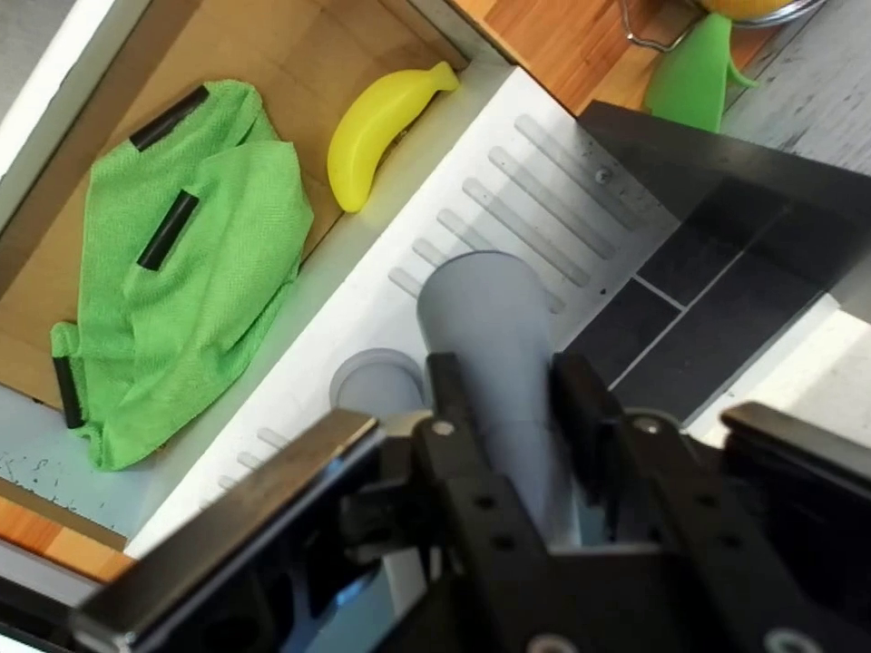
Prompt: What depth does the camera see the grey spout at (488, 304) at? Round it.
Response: I'd say 17 cm.

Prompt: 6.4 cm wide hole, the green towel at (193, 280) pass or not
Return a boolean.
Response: false

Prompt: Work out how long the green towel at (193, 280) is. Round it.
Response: Probably 22 cm.

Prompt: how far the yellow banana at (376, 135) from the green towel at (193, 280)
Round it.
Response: 13 cm or so.

